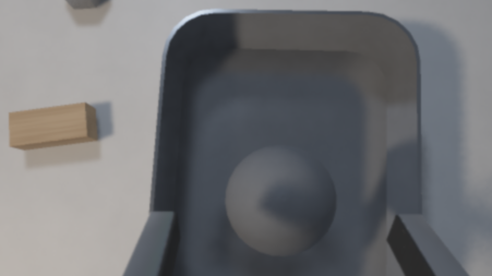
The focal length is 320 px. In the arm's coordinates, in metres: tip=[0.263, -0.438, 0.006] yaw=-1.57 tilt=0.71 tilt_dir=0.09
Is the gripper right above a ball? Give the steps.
Ball: pixel (280, 200)
Where the gripper would land if lowered straight down: (279, 222)
Error right in the image ≈ 0.001 m
Error up in the image ≈ 0.011 m
Image right, in the arm's axes = (cos(yaw), sin(yaw)) = (cos(-1.57), sin(-1.57)) = (0.001, -1.000)
Image up, in the arm's axes = (-sin(yaw), cos(yaw)) = (1.000, 0.001)
Move = error right * image right + error up * image up = 0.001 * (0.001, -1.000) + 0.011 * (1.000, 0.001) = (0.011, -0.001) m
New position = tip + move = (0.263, -0.438) + (0.011, -0.001) = (0.274, -0.439) m
Length of the move = sqrt(0.011^2 + (-0.001)^2) = 0.011 m
Lined up (within 0.02 m)? 0.011 < 0.02, so yes
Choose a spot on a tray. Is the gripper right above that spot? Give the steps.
Tray: pixel (320, 109)
Where the gripper would land if lowered straight down: (279, 222)
Error right in the image ≈ 0.033 m
Error up in the image ≈ 0.080 m
Image right, in the arm's axes = (cos(yaw), sin(yaw)) = (cos(-1.57), sin(-1.57)) = (0.001, -1.000)
Image up, in the arm's axes = (-sin(yaw), cos(yaw)) = (1.000, 0.001)
Move = error right * image right + error up * image up = 0.033 * (0.001, -1.000) + 0.080 * (1.000, 0.001) = (0.080, -0.033) m
New position = tip + move = (0.263, -0.438) + (0.080, -0.033) = (0.343, -0.471) m
Length of the move = sqrt(0.080^2 + (-0.033)^2) = 0.087 m
Lined up (within 0.02 m)? 0.087 >= 0.02, so no
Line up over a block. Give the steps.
Block: pixel (52, 127)
Where the gripper would land if lowered straight down: (279, 222)
Error right in the image ≈ -0.160 m
Error up in the image ≈ 0.063 m
Image right, in the arm's axes = (cos(yaw), sin(yaw)) = (cos(-1.57), sin(-1.57)) = (0.001, -1.000)
Image up, in the arm's axes = (-sin(yaw), cos(yaw)) = (1.000, 0.001)
Move = error right * image right + error up * image up = -0.160 * (0.001, -1.000) + 0.063 * (1.000, 0.001) = (0.063, 0.160) m
New position = tip + move = (0.263, -0.438) + (0.063, 0.160) = (0.326, -0.278) m
Length of the move = sqrt(0.063^2 + 0.160^2) = 0.172 m
Already lined up (within 0.02 m)? 0.172 >= 0.02, so no
